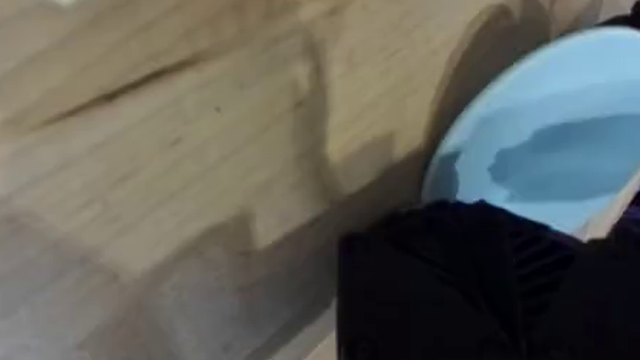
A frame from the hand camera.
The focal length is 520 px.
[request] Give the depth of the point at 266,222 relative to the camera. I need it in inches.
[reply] Approximately 5.3 inches.
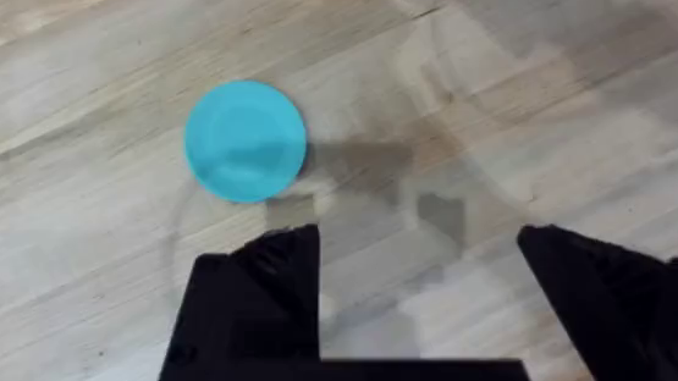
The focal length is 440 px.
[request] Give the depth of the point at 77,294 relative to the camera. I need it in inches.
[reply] Approximately 16.2 inches.
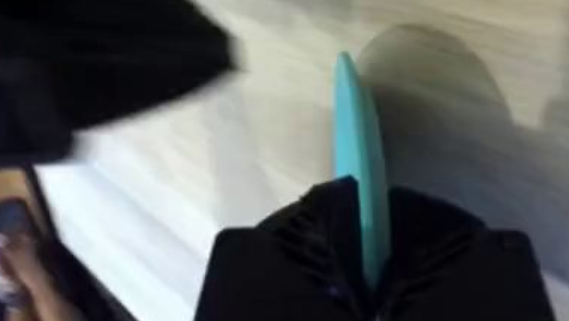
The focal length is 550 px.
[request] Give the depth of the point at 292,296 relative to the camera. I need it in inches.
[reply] Approximately 5.1 inches.
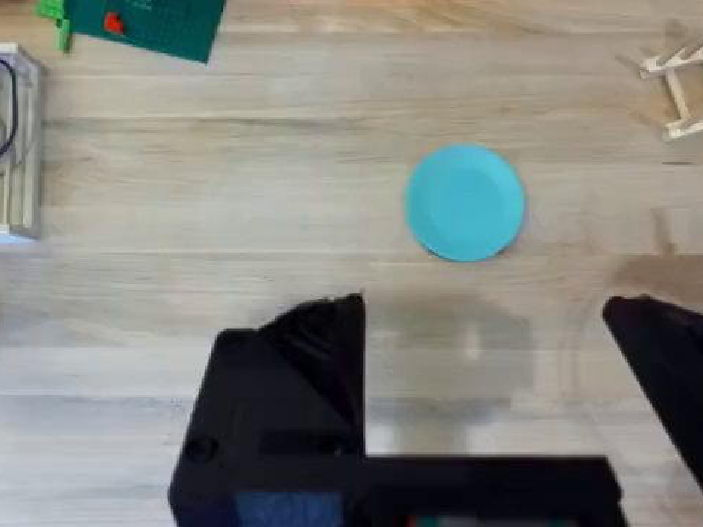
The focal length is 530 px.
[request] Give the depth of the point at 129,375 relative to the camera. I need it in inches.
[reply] Approximately 20.1 inches.
